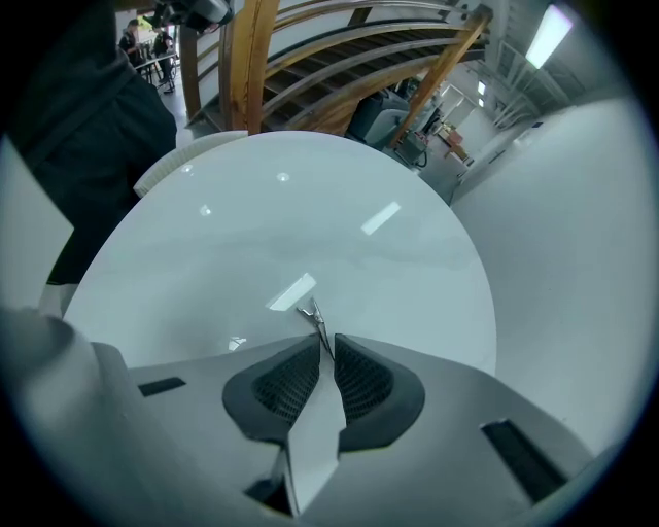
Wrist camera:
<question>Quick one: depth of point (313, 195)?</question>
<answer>0.163 metres.</answer>
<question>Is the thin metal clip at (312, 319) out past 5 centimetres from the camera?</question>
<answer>Yep.</answer>
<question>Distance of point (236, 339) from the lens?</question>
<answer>0.096 metres.</answer>
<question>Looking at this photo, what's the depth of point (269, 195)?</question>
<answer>0.146 metres.</answer>
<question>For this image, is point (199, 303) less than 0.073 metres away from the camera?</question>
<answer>Nope.</answer>
